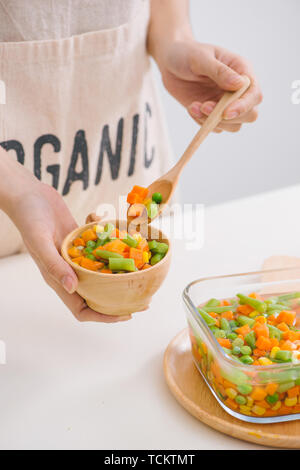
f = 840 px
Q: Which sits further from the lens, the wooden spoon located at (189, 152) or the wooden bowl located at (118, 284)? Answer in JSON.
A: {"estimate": "wooden spoon"}
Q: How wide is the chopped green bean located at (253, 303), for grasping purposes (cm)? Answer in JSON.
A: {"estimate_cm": 0.7}
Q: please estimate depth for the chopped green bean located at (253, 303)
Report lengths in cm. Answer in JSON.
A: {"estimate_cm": 77.7}
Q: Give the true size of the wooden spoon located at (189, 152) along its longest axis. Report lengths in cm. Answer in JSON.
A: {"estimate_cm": 18.5}
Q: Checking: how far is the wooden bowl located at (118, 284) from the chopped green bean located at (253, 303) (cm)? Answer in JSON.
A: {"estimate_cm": 13.8}
